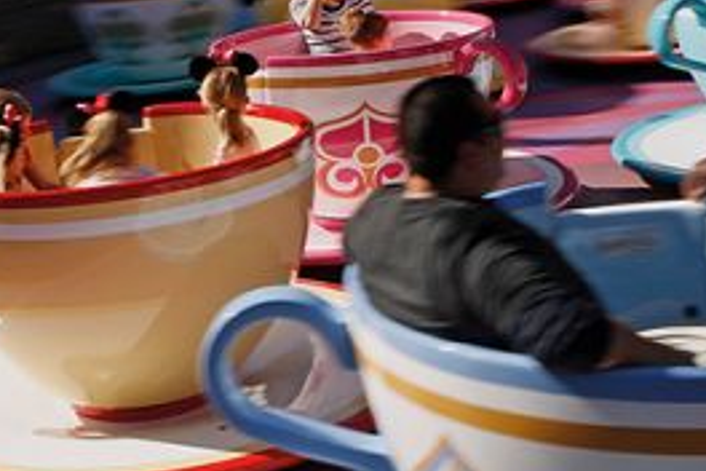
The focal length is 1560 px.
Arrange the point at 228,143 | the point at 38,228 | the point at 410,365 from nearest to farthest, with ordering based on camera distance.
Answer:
the point at 410,365, the point at 38,228, the point at 228,143

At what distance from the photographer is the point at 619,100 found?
8001mm

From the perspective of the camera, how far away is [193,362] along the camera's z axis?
3.98 metres

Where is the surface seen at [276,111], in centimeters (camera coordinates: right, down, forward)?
(-21, -35, 440)

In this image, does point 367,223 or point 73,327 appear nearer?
point 367,223

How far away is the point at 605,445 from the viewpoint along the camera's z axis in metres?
1.88

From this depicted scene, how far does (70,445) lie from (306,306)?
1.71 meters

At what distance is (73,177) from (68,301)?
0.47 metres

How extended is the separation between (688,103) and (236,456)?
4732 mm

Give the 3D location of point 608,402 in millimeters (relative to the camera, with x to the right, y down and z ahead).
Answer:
(303, 199, 1856)

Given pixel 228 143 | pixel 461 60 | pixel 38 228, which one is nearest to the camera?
pixel 38 228

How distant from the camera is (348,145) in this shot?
5.64m

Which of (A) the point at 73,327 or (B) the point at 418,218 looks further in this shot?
(A) the point at 73,327

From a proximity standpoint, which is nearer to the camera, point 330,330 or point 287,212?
point 330,330

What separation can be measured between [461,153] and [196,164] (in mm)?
2571

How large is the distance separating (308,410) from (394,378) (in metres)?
1.47

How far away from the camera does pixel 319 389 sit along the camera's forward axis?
3.71 m

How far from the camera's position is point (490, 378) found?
195 centimetres

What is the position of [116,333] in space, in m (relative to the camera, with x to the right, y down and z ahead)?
(-0.58, 0.24, 3.82)

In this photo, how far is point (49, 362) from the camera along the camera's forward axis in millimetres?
3887

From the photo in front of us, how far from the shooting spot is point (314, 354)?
13.8 ft

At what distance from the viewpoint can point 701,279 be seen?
103 inches

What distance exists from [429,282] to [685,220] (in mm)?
628
